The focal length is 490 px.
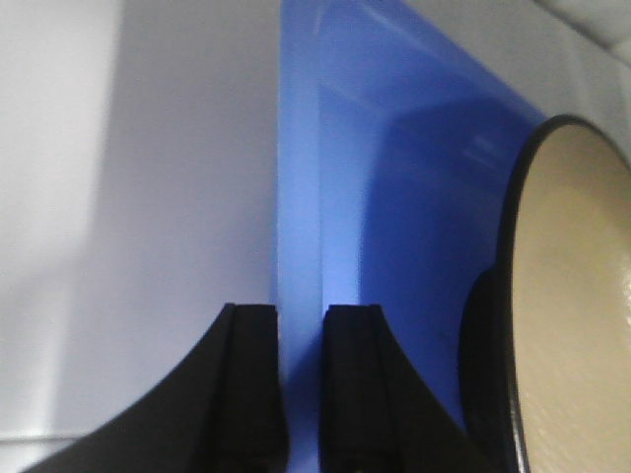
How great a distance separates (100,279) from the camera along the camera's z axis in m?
0.197

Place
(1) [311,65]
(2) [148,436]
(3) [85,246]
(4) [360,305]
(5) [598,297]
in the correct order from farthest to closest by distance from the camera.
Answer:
1. (5) [598,297]
2. (3) [85,246]
3. (1) [311,65]
4. (4) [360,305]
5. (2) [148,436]

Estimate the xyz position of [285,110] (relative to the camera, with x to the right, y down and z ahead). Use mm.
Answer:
(-5, -25, 117)

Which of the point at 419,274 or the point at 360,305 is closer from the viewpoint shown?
the point at 360,305

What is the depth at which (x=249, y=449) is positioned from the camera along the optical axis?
69 millimetres

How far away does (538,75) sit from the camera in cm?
40.5

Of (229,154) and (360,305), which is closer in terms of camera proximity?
(360,305)

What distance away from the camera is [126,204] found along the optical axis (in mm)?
209

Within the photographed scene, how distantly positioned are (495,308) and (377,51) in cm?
10.8

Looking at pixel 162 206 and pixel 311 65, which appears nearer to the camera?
pixel 311 65

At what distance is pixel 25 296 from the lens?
184mm

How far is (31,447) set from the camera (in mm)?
173

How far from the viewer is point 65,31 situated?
0.698 ft

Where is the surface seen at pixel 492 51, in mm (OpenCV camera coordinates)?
(142, -123, 369)

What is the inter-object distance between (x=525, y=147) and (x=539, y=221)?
0.039 metres

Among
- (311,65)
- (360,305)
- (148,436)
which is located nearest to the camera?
(148,436)

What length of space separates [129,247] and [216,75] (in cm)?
9.9

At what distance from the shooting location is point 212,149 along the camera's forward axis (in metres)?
0.236

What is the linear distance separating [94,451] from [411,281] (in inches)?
6.58

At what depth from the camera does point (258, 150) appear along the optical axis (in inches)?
9.86

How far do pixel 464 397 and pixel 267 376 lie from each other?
13.7 centimetres

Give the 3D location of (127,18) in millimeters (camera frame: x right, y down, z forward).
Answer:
(-83, -92, 230)

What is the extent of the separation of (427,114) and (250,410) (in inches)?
7.38
